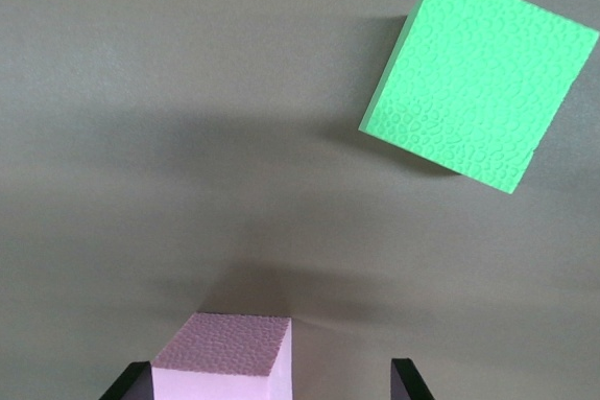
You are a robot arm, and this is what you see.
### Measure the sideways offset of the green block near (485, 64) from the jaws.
right: 3.0 in

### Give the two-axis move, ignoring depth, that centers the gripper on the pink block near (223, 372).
left: 0.9 in and down: 0.5 in

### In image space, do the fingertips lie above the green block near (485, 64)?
no

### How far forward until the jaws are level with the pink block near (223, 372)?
about 0.8 in

